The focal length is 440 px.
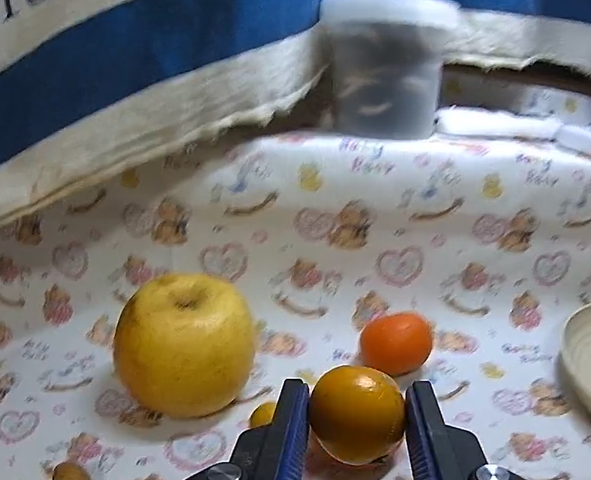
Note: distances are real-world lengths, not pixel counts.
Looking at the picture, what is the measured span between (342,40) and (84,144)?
0.190 m

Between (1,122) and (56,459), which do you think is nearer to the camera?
(56,459)

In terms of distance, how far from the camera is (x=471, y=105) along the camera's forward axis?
1.269 feet

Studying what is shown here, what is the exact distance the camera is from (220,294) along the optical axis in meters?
0.250

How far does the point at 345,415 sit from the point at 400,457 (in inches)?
5.52

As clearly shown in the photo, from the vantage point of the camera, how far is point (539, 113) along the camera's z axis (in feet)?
1.246

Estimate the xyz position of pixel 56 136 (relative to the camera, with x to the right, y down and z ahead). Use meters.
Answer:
(-0.160, -0.071, 0.253)

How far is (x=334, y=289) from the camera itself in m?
0.330

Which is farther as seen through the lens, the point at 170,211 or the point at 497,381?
the point at 170,211

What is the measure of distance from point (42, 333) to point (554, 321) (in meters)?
0.443

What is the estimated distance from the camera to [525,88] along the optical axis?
37.5 centimetres

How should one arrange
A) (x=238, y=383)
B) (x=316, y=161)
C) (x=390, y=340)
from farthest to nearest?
(x=316, y=161) > (x=390, y=340) > (x=238, y=383)

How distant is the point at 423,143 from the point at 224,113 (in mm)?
141

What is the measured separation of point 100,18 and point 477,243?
31.5cm

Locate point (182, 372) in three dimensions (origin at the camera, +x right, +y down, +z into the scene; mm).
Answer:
(-61, 69, 219)

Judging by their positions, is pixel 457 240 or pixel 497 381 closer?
pixel 497 381

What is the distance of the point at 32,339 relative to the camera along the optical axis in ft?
1.055

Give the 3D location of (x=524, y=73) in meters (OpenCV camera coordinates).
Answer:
(0.227, -0.178, 0.378)

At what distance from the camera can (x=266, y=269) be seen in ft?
1.072

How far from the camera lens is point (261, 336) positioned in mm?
324

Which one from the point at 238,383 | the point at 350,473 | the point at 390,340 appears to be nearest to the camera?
the point at 350,473

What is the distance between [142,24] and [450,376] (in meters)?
0.312

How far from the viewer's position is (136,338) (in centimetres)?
22.3
